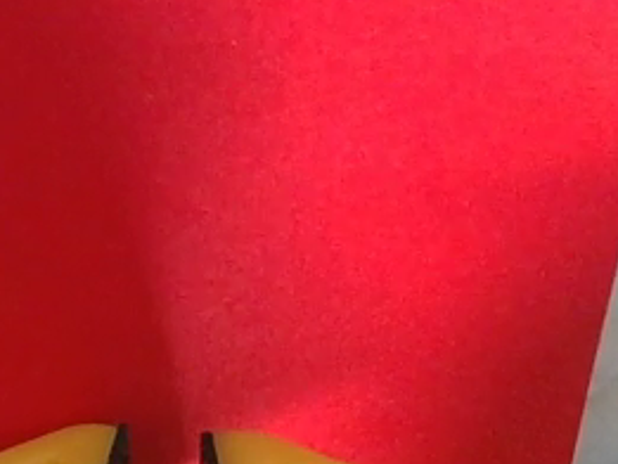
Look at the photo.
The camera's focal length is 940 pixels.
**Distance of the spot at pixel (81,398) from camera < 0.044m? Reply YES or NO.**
NO.

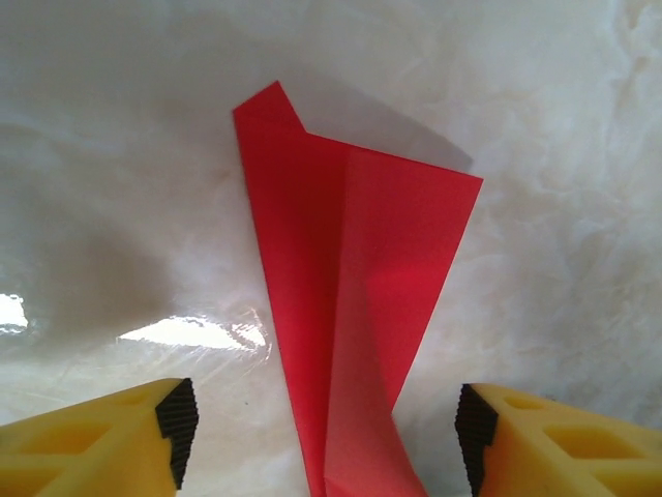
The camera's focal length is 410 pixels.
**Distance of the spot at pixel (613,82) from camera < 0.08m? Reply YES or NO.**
NO.

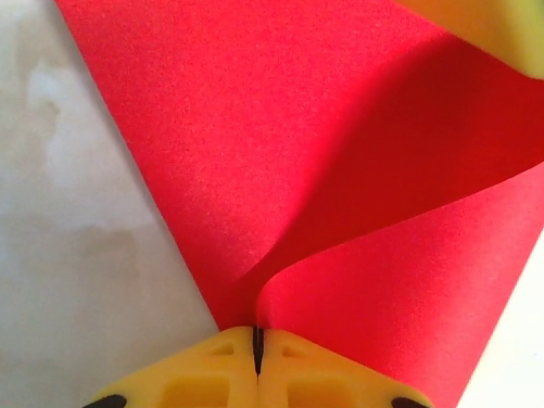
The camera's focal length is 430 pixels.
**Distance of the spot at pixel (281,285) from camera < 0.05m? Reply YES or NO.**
NO.

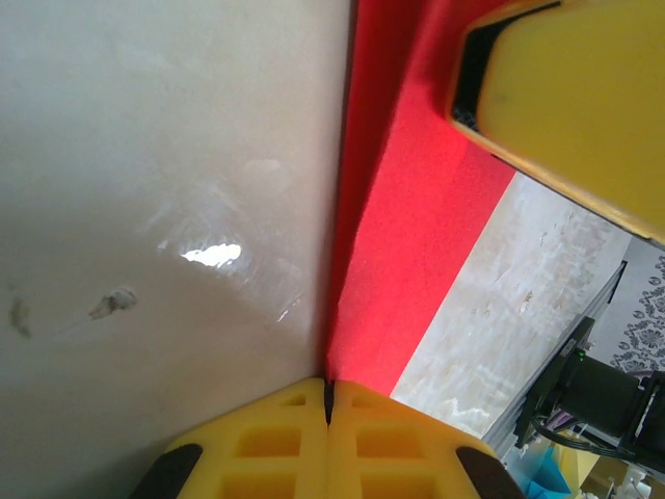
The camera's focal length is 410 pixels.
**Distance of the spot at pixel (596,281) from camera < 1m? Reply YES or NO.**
YES.

